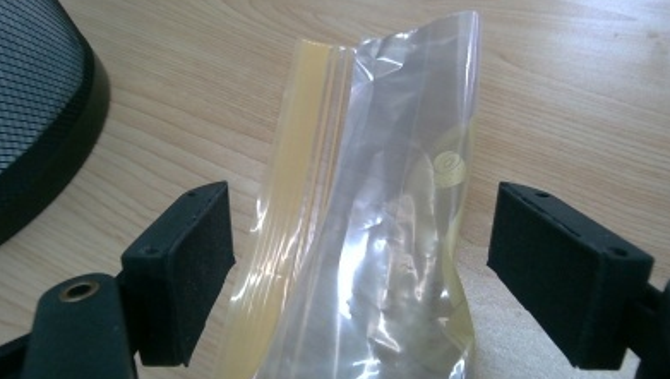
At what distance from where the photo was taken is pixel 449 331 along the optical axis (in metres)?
0.132

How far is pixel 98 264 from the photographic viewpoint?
165 millimetres

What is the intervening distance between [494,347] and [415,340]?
2.7 cm

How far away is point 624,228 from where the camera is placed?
0.476 feet

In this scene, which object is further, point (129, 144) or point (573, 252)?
point (129, 144)

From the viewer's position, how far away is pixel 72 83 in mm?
202

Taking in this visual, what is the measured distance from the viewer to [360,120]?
185mm

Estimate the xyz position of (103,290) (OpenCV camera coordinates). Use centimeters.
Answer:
(-4.0, 1.7, 6.3)

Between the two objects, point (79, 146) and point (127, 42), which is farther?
point (127, 42)

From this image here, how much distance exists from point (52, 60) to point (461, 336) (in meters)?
0.236

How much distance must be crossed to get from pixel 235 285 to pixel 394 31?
0.170 m

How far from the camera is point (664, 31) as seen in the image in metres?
0.195

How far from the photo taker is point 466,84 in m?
0.191

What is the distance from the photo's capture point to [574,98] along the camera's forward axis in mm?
180

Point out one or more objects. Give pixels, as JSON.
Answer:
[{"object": "clear plastic bag", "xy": [369, 227]}]

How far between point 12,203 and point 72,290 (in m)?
0.158

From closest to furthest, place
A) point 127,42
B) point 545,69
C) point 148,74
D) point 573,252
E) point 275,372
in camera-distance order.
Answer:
point 573,252 < point 275,372 < point 545,69 < point 148,74 < point 127,42

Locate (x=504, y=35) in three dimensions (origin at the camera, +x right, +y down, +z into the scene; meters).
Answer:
(0.095, -0.087, 0.208)
